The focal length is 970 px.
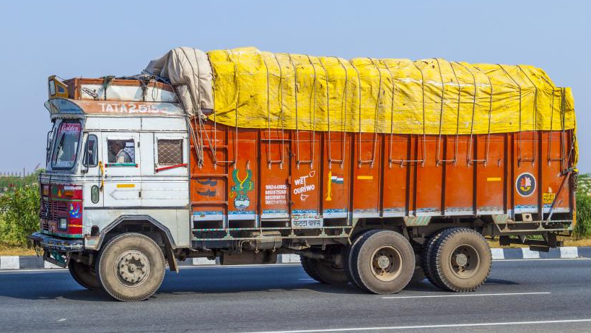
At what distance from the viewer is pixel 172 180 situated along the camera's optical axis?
40.5 feet

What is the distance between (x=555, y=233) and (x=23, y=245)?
10698 mm

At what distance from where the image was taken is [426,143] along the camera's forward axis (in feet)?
44.9

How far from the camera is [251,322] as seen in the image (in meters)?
10.8

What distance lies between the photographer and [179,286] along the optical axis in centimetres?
1415

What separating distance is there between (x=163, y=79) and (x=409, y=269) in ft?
14.0

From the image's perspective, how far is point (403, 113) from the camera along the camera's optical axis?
13478 millimetres

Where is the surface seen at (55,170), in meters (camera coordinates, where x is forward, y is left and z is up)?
(12.56, 3.15, -0.06)

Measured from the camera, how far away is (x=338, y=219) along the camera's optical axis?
13.3 metres

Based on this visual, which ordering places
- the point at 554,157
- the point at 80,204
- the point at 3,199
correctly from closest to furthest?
the point at 80,204 < the point at 554,157 < the point at 3,199

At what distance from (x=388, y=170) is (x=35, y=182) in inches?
465

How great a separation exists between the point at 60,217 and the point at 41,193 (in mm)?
993

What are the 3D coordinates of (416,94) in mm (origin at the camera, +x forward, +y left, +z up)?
(13542, -1670, 1002)

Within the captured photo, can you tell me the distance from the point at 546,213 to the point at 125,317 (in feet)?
21.8

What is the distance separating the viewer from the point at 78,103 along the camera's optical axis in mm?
12039

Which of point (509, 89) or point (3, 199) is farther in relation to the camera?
point (3, 199)

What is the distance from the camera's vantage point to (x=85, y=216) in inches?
470

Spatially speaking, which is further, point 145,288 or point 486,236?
point 486,236

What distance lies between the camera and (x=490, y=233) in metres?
14.4

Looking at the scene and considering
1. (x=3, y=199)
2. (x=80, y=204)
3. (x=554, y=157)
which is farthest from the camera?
(x=3, y=199)

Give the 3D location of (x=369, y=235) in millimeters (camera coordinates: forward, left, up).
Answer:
(13297, -1014, -947)

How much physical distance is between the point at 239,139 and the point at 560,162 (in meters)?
4.95

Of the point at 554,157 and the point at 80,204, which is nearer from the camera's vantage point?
the point at 80,204
